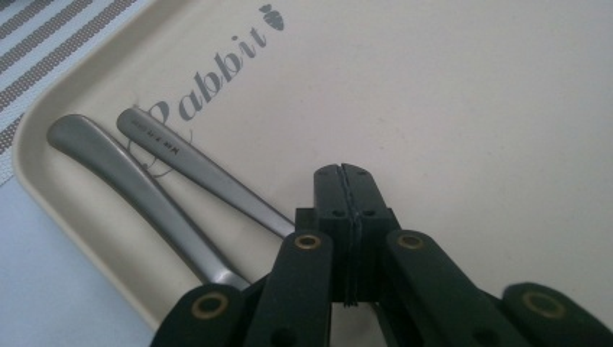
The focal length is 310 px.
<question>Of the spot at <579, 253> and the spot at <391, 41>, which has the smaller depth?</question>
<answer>the spot at <579, 253></answer>
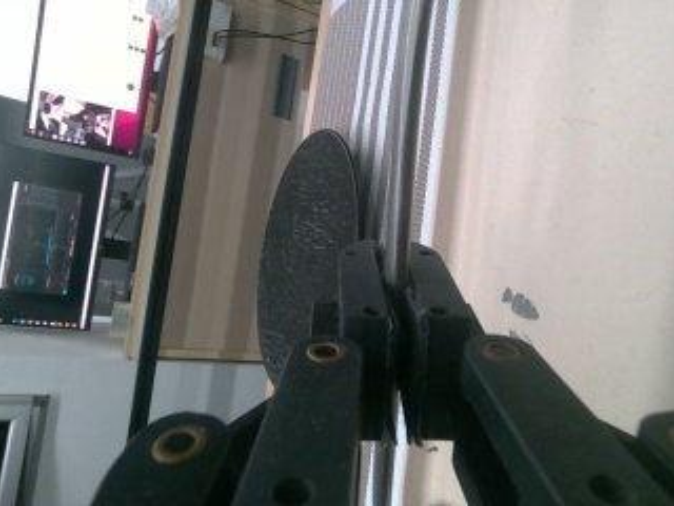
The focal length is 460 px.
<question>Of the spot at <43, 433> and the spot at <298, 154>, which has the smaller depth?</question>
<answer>the spot at <298, 154></answer>
